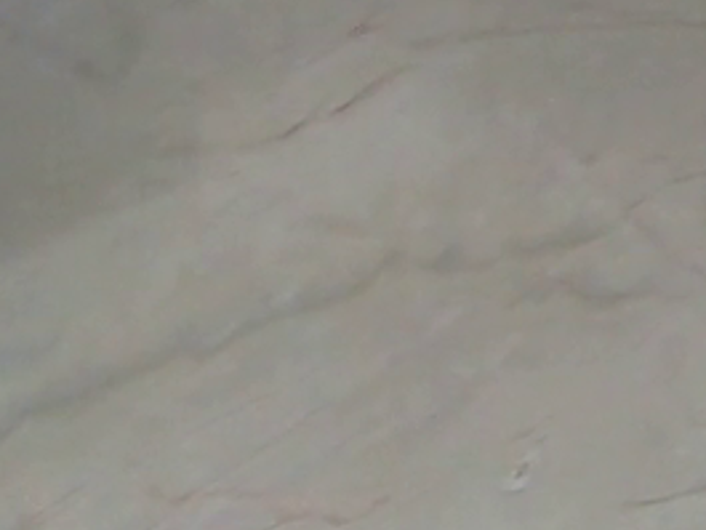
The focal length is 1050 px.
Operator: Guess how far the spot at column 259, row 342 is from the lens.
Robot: 0.164 m
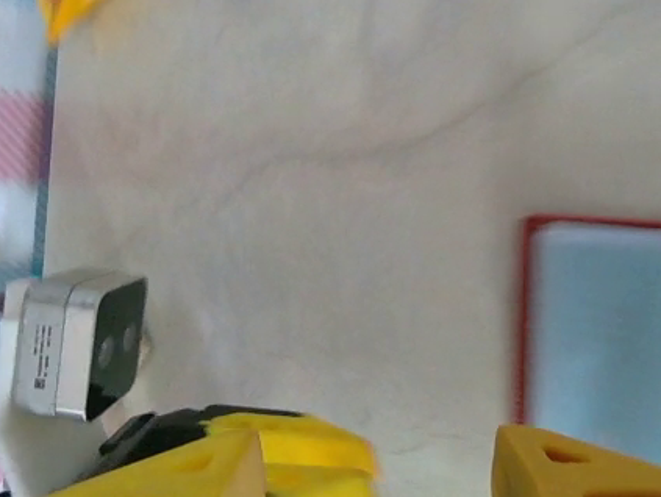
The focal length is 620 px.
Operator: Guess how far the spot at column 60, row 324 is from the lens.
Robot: 0.188 m
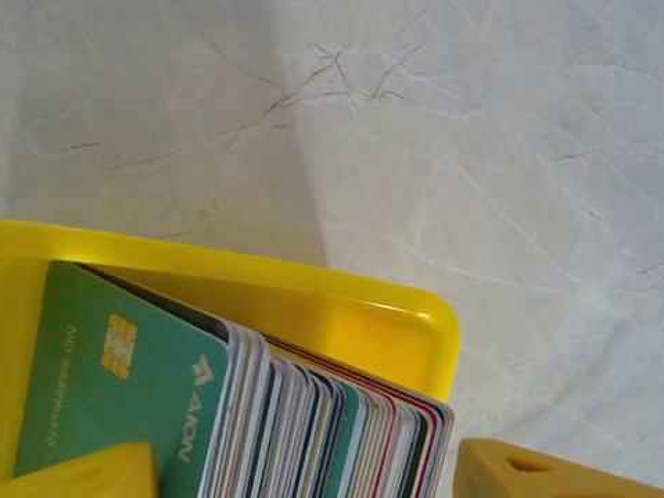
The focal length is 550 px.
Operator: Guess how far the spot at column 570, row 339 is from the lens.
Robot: 0.176 m
